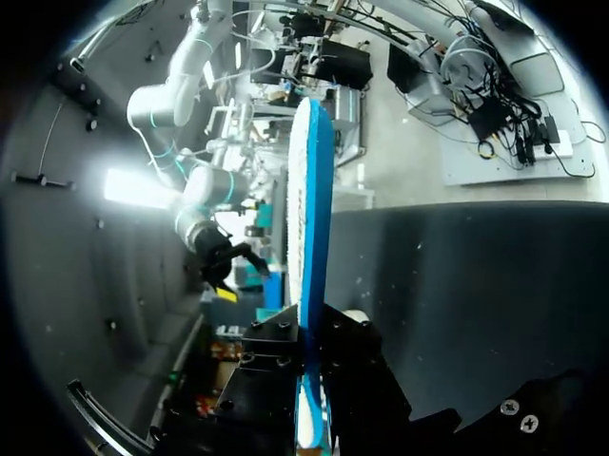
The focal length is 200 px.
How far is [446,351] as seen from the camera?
5.05 inches

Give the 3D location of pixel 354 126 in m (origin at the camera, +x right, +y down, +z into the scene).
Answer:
(0.434, -1.066, 1.767)

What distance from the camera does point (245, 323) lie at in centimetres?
183.8

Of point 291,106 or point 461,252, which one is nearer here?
point 461,252

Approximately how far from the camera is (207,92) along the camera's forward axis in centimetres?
351.7

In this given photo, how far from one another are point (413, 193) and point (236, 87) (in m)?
5.58

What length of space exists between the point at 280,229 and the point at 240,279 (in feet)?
2.99

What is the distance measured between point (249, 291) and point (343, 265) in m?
1.87

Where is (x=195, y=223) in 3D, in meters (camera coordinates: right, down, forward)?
(-0.272, -0.024, 0.421)

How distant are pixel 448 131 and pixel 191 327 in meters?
5.54

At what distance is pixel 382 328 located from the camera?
0.23m

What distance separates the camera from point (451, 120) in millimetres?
662

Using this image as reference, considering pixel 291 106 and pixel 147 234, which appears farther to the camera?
pixel 147 234

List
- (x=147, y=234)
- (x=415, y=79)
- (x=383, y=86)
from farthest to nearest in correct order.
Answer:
(x=147, y=234)
(x=383, y=86)
(x=415, y=79)

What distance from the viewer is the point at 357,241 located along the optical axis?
12.70 inches

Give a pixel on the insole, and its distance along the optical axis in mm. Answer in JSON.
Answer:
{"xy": [310, 238], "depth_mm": 72}

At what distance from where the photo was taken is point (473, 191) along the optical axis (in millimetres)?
682

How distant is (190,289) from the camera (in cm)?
463.5
